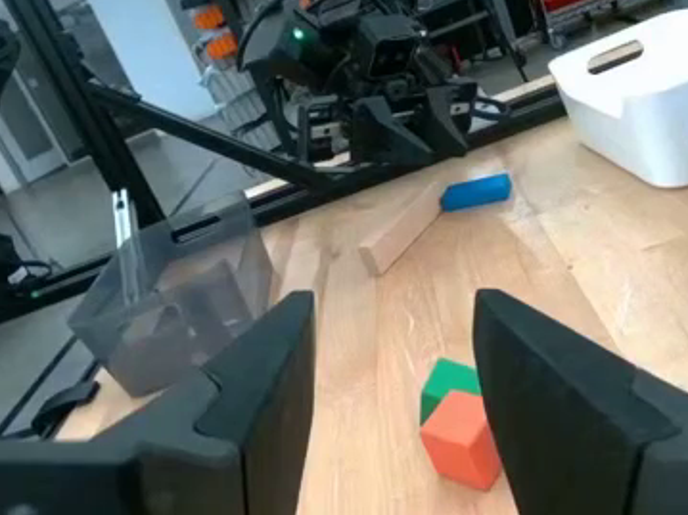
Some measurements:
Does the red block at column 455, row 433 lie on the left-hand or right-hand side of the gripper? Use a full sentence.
To reach the red block at column 455, row 433, the hand has to go right.

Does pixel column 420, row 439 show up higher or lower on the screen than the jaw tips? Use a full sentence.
Pixel column 420, row 439 is lower in the photo.

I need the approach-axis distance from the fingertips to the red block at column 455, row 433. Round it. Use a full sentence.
The red block at column 455, row 433 lies ahead of the gripper tips, along the gripper axis, by 5 in.

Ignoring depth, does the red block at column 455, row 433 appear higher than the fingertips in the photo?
No.

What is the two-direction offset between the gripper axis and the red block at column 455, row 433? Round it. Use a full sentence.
Aligning the claw with the red block at column 455, row 433 in the gripper's own frame takes 2 in to the right and 6 in down.

